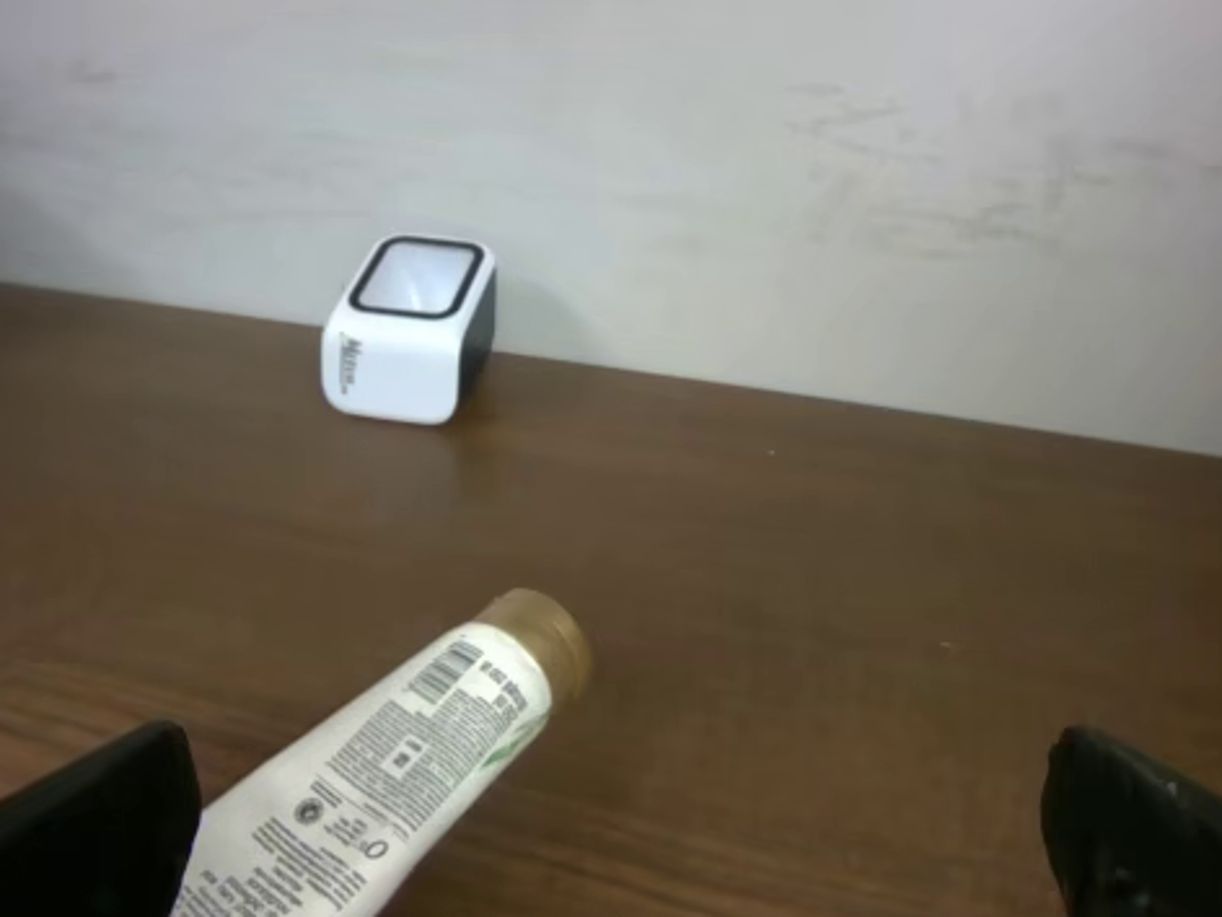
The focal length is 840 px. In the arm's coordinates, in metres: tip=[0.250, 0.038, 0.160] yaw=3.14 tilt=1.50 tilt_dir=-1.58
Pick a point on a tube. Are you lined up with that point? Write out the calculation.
Tube: pixel (322, 827)
Where the gripper would land if it went straight down: below the image
Error right in the image ≈ -0.075 m
Error up in the image ≈ 0.093 m
Image right, in the arm's axes = (cos(yaw), sin(yaw)) = (cos(3.14), sin(3.14)) = (-1.000, 0.002)
Image up, in the arm's axes = (-sin(yaw), cos(yaw)) = (-0.002, -1.000)
Move = error right × image right + error up × image up = -0.075 × (-1.000, 0.002) + 0.093 × (-0.002, -1.000) = (0.075, -0.093) m
New position = tip + move = (0.250, 0.038) + (0.075, -0.093) = (0.325, -0.055) m
Distance to move = √(0.075² + (-0.093)²) = 0.119 m
Lined up (within 0.02 m)? 0.119 ≥ 0.02, so no
